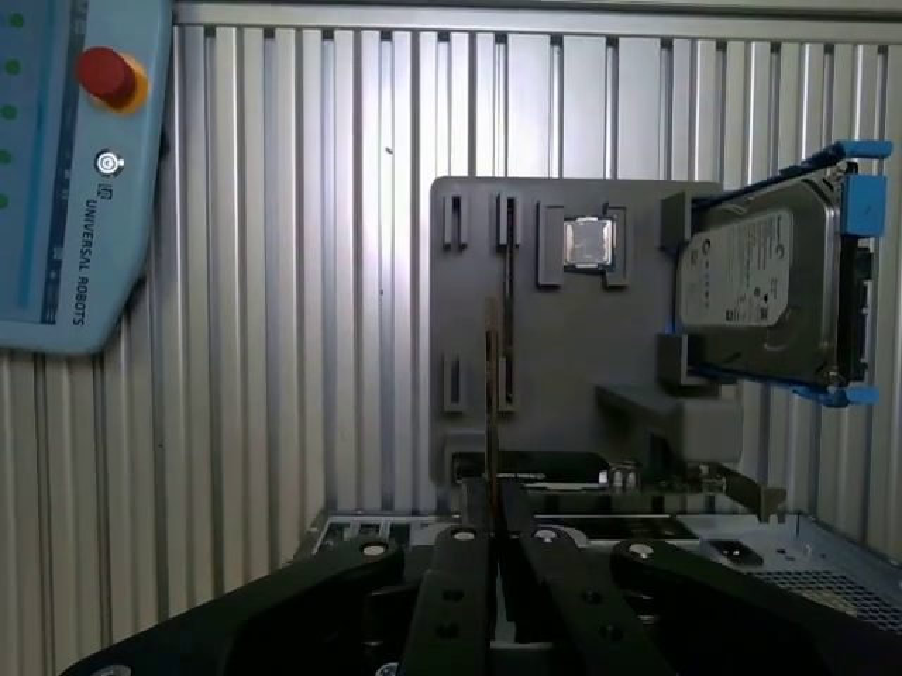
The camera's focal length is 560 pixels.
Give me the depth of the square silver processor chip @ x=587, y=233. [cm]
37.6 centimeters from the camera.
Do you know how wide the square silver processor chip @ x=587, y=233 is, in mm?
Somewhere near 33 millimeters.
